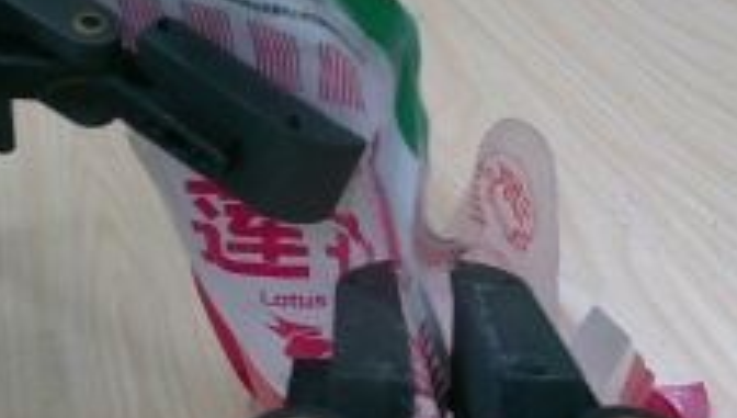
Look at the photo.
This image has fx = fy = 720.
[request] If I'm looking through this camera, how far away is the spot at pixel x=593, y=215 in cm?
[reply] 29.2 centimeters.
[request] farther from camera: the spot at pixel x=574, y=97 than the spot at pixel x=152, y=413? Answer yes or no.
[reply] Yes.
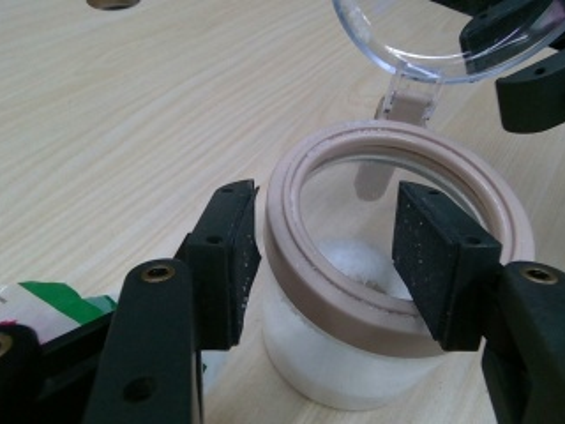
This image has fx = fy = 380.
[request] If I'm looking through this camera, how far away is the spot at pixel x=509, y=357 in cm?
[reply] 6.7 centimeters.
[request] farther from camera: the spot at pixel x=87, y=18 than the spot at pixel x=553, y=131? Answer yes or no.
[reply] Yes.
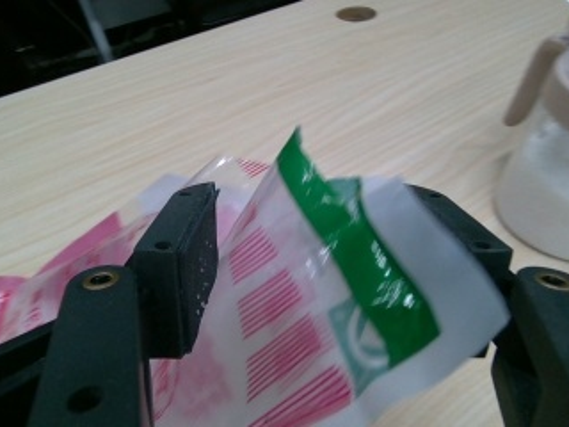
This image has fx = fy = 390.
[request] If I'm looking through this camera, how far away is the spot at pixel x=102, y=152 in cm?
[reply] 31.7 centimeters.
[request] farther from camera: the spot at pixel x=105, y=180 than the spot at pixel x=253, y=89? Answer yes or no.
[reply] No.
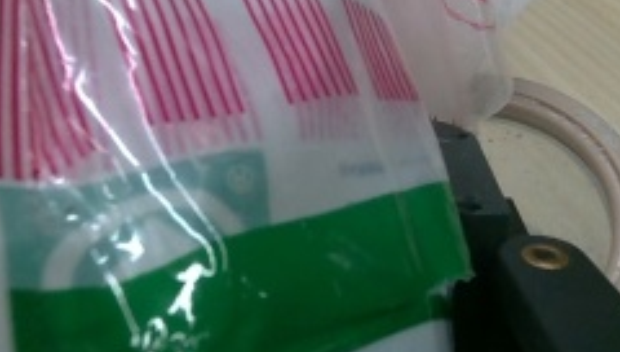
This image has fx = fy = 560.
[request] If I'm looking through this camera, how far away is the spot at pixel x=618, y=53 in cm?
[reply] 24.8 centimeters.
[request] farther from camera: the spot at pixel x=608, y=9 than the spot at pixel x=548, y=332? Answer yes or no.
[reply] Yes.
